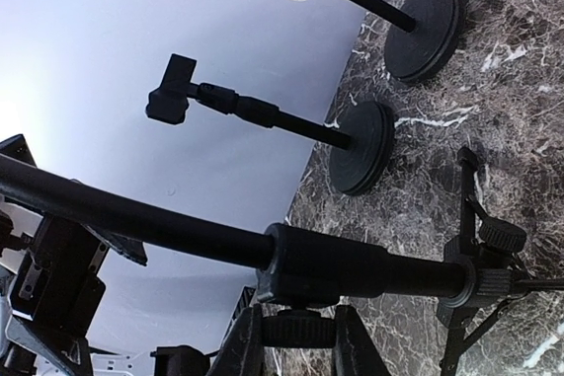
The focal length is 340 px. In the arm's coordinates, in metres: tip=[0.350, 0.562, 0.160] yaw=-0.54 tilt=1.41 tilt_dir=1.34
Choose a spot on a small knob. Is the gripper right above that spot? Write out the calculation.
Small knob: at (298, 328)
Spot straight below the gripper: (528, 325)
Offset right in the picture ≈ 0.011 m, after correcting for the viewing angle (in raw pixels, the point is left of the landing spot)
Offset up in the picture ≈ -0.005 m
Picture right, in the arm's axes = (cos(yaw), sin(yaw)) = (cos(-0.54), sin(-0.54)) = (0.858, -0.514)
Picture up, in the arm's axes = (-sin(yaw), cos(yaw)) = (0.514, 0.858)
Move = offset right * picture right + offset up * picture up = 0.011 * (0.858, -0.514) + (-0.005) * (0.514, 0.858) = (0.007, -0.010) m
Target = tip + move = (0.350, 0.562) + (0.007, -0.010) = (0.357, 0.552) m
Distance to move = sqrt(0.007^2 + (-0.010)^2) = 0.012 m
Lined up (within 0.02 m)? 0.012 < 0.02, so yes
